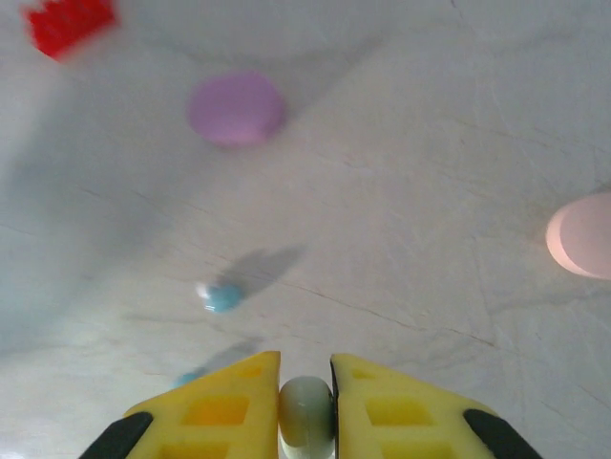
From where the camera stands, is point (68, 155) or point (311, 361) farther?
point (68, 155)

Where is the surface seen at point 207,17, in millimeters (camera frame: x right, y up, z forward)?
(-67, 152, 266)

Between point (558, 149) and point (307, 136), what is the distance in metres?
0.14

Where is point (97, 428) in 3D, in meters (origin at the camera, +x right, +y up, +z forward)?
(-0.139, -0.135, 0.253)

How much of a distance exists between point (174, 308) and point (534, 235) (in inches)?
8.66

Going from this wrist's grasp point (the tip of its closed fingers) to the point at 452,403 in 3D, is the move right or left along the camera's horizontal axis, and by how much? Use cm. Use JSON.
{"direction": "right", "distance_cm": 2.5}

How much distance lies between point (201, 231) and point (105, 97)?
0.13m

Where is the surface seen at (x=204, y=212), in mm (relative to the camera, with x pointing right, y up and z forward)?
(-64, 12, 250)

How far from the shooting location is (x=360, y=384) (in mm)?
72

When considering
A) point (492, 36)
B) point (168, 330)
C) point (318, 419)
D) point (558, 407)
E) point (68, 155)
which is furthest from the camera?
point (68, 155)

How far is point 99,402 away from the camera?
25.5 centimetres

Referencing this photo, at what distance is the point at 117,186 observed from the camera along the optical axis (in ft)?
0.88

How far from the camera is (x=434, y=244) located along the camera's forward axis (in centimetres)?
21.2

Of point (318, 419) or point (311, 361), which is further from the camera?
point (311, 361)

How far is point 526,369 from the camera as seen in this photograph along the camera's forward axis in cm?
19.4

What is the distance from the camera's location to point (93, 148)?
0.28m

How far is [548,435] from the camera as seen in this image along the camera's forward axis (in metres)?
0.19

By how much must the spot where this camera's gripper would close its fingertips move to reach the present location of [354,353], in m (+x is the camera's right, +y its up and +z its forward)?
(0.029, -0.036, 0.124)

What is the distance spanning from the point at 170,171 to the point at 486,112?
0.668 ft

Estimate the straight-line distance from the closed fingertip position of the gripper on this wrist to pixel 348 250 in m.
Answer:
0.14

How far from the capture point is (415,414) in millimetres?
70

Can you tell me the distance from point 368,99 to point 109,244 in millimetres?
203

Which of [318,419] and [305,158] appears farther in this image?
[305,158]

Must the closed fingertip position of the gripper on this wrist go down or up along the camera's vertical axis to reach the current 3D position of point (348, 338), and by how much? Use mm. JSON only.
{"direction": "down", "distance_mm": 27}

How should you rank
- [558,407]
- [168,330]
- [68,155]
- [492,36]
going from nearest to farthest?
1. [558,407]
2. [492,36]
3. [168,330]
4. [68,155]

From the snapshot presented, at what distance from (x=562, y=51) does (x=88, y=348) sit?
351 mm

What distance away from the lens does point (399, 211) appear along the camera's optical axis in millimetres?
218
